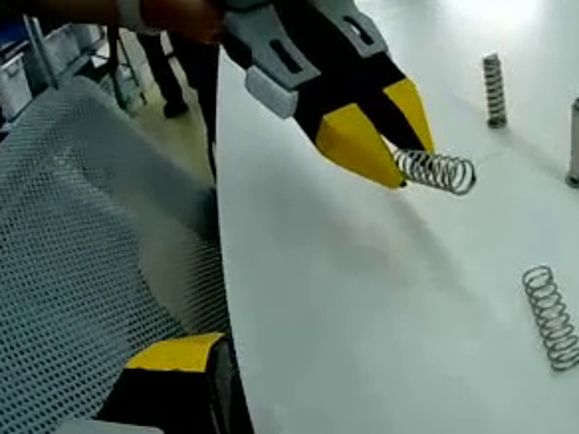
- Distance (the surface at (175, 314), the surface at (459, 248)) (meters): 0.192
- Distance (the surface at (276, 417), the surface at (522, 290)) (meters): 0.135
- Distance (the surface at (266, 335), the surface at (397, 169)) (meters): 0.113
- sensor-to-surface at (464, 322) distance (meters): 0.184
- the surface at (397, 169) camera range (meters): 0.193
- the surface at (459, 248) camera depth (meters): 0.217
